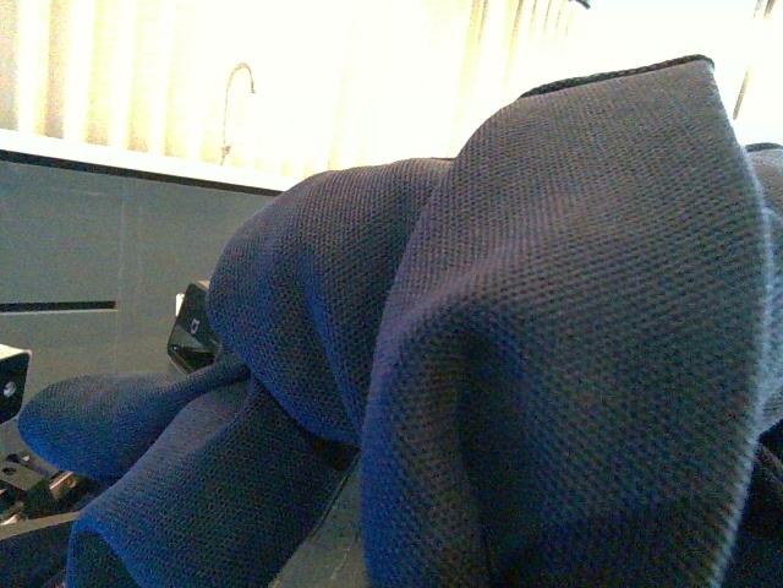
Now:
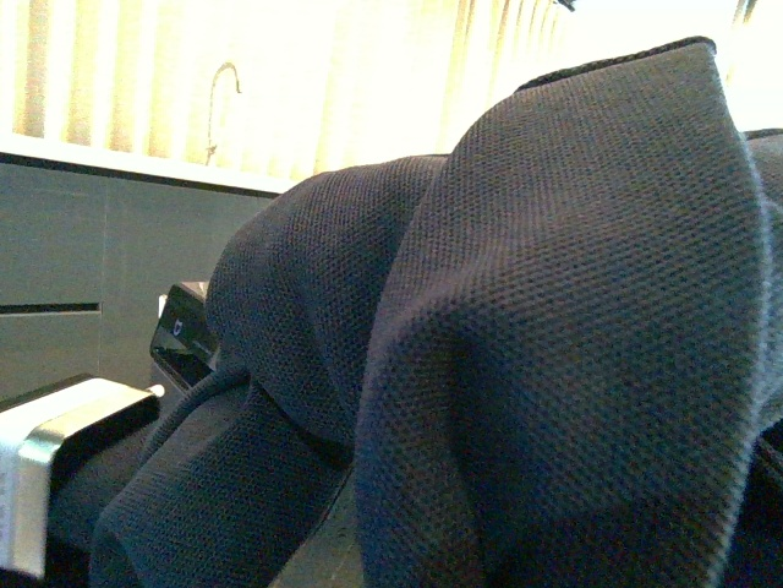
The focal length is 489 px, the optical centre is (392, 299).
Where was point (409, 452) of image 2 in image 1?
moved
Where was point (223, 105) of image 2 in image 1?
[238, 105]
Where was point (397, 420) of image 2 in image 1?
moved
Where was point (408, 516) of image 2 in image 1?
moved
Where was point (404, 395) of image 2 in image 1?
moved
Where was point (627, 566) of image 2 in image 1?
on the gripper
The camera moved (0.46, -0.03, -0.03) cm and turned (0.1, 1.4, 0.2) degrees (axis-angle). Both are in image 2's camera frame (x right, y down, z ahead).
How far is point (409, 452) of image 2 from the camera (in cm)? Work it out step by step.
In image 1: it moved, so can't triangulate
Estimated depth ≈ 6.1 cm
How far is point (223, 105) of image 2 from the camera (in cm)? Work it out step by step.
In image 1: (238, 105)
Lens distortion: small
Corrected for the turn = (238, 105) rotated by (-0.1, -1.4, -0.2) degrees = (224, 105)
Disparity in x = 224 - 223 = 1 px, too small to triangulate
Estimated depth ≈ 145.6 cm
